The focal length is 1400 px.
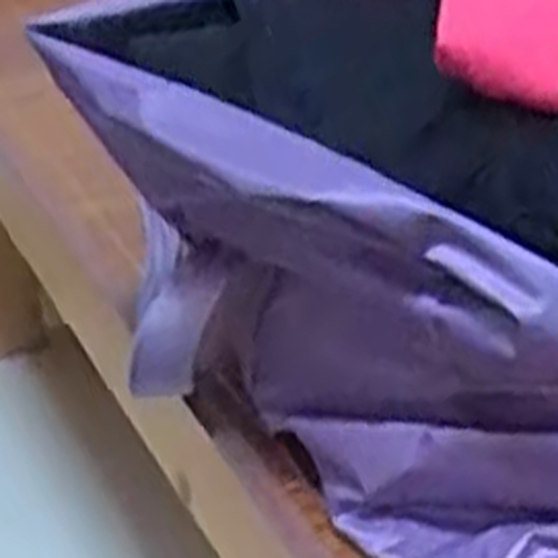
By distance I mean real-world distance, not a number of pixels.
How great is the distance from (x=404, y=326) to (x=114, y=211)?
0.725m

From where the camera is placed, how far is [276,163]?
1.868 ft

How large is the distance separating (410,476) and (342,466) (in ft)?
0.120

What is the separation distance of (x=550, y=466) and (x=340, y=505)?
108 millimetres

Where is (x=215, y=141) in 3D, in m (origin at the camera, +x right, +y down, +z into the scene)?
(-0.026, -0.058, 0.593)

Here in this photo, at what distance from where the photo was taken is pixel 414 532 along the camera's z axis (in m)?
0.610

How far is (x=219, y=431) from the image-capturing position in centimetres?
73.0

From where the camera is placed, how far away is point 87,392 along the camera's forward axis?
1.587m

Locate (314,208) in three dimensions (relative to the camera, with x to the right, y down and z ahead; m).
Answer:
(0.014, -0.028, 0.553)

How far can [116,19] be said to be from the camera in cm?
68.7

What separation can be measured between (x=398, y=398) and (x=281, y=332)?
0.307ft

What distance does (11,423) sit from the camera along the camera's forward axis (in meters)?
1.587

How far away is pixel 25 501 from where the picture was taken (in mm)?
1501

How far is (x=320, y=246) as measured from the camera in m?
0.586

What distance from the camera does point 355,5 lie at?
0.697 metres

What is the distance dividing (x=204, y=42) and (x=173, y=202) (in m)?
0.082

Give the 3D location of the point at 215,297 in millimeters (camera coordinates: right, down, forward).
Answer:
(-30, 9, 672)

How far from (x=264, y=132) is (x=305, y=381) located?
16.5 centimetres
